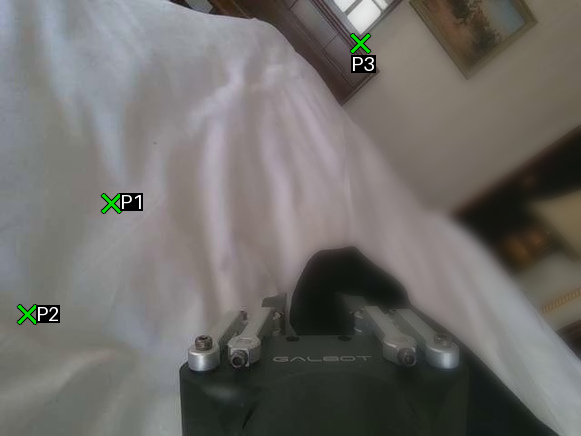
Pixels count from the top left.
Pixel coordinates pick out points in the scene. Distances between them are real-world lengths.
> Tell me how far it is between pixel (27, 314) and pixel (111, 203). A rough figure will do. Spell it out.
Seven centimetres.
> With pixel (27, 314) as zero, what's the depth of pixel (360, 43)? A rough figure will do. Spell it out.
Two hundred eighty-four centimetres.
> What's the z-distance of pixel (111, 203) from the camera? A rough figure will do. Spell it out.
Sixteen centimetres.
